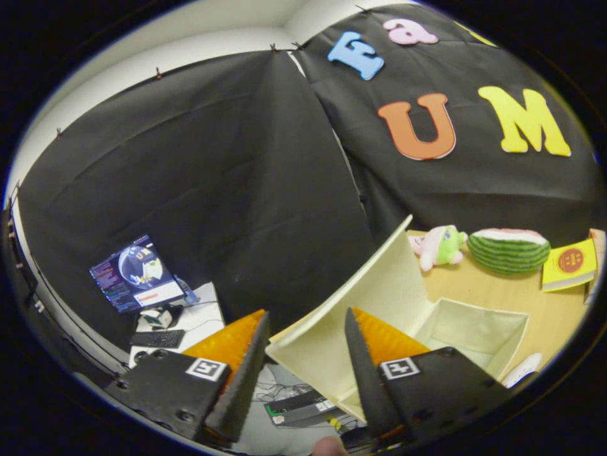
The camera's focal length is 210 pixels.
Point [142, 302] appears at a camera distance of 674 mm.
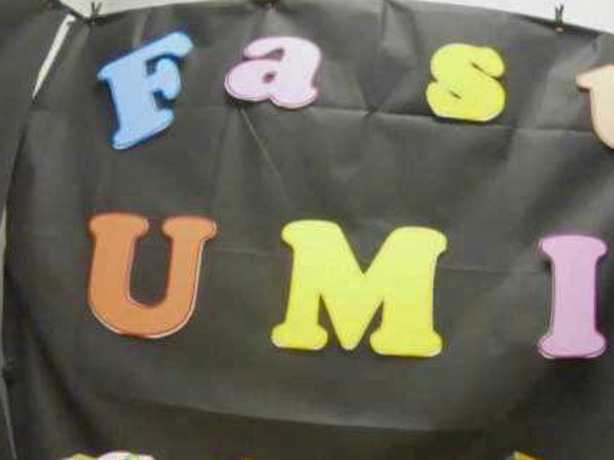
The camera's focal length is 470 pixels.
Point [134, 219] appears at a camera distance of 1131 mm.
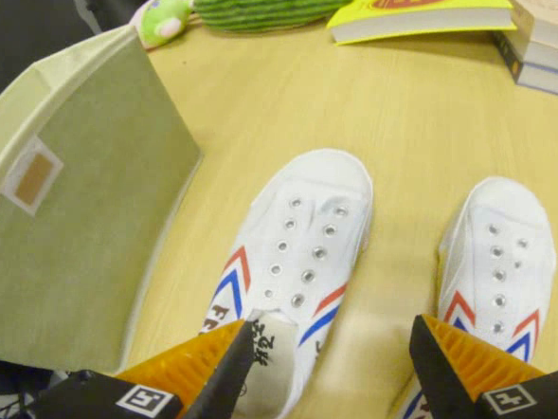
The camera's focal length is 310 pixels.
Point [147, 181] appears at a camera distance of 252 mm.
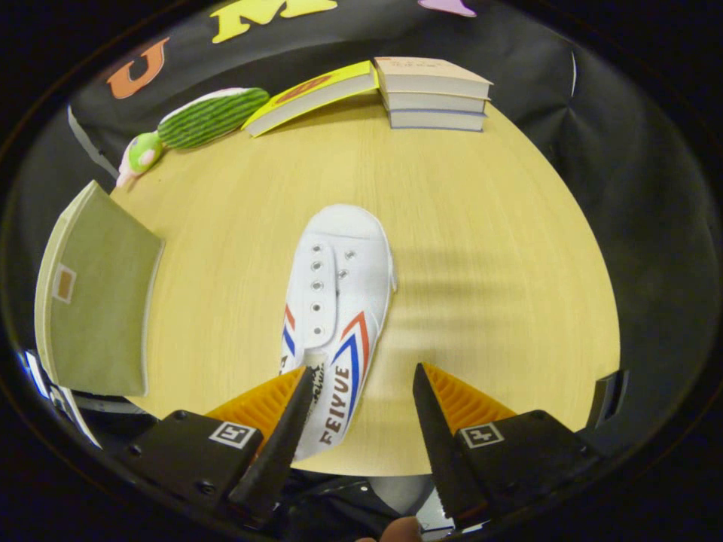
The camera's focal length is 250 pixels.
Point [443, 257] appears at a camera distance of 229 mm.
